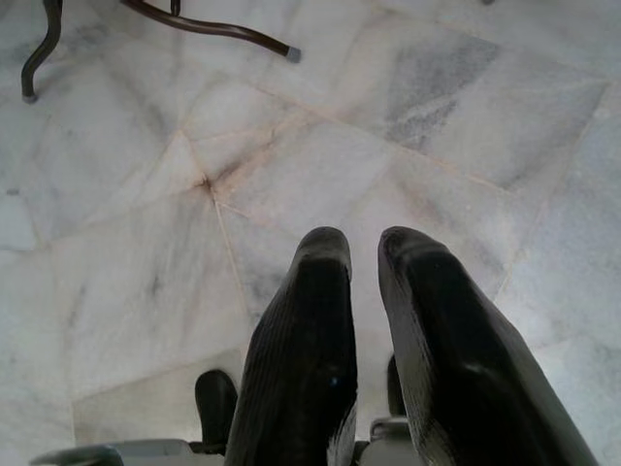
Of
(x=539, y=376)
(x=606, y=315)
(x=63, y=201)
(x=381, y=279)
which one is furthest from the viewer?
(x=63, y=201)

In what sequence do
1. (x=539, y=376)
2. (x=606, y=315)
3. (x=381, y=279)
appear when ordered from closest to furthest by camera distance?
(x=539, y=376)
(x=381, y=279)
(x=606, y=315)

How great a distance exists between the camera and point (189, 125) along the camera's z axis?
2.767 feet

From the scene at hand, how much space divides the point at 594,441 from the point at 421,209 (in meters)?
0.425

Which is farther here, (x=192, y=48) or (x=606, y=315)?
(x=192, y=48)

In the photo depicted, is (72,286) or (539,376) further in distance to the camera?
(72,286)

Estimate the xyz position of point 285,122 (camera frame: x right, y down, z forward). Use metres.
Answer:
(-0.049, -0.209, 0.792)

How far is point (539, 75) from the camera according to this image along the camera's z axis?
71.6 cm

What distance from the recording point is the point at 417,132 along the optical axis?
2.389 ft

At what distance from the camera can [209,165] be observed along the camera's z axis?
2.649 ft

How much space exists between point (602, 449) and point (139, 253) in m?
0.844

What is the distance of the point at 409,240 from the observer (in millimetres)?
82

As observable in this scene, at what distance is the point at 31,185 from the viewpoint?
90.4cm

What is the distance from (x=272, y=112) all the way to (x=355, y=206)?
0.269 m

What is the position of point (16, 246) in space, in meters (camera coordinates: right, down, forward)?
(-0.653, 0.043, 0.873)

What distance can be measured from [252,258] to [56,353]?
445mm

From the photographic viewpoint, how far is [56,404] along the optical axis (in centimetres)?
75.6

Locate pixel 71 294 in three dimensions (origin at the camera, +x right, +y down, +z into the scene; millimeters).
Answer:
(-492, 140, 807)

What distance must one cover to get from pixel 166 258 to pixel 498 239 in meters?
0.613

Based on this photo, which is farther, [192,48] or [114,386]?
[192,48]

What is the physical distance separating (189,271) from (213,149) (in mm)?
255

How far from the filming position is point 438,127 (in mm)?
723

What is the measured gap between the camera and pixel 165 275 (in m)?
0.768
